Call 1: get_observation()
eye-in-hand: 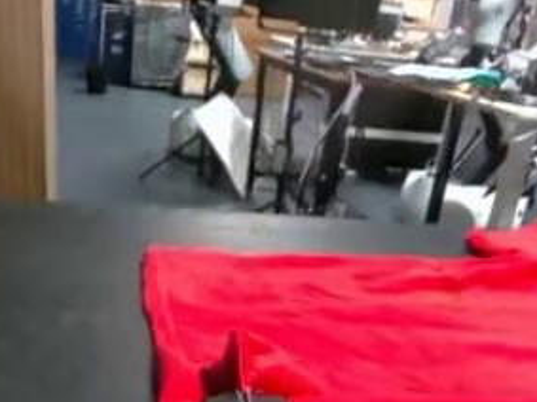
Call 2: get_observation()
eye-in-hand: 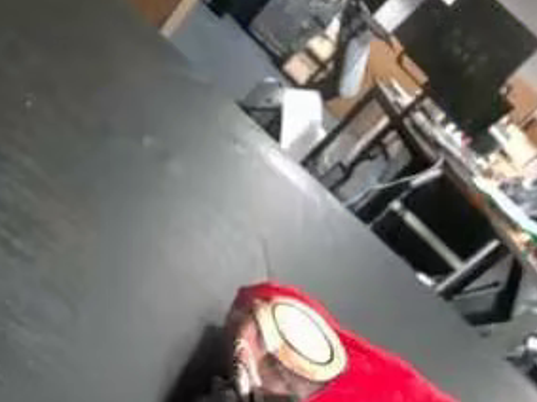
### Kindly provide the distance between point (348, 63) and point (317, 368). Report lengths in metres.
about 3.72 meters

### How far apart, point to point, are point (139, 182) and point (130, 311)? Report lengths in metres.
about 0.10 meters

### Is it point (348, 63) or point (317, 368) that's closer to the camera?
point (317, 368)

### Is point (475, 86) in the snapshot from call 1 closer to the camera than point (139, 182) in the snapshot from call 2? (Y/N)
N

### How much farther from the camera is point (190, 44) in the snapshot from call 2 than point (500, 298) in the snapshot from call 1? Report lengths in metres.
3.84 meters

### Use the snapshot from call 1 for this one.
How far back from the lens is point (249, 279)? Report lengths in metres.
about 0.47 meters

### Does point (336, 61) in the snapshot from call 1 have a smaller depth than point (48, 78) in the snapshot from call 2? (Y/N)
N

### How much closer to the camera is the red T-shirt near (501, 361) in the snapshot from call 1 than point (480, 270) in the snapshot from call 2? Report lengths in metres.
2.08 meters

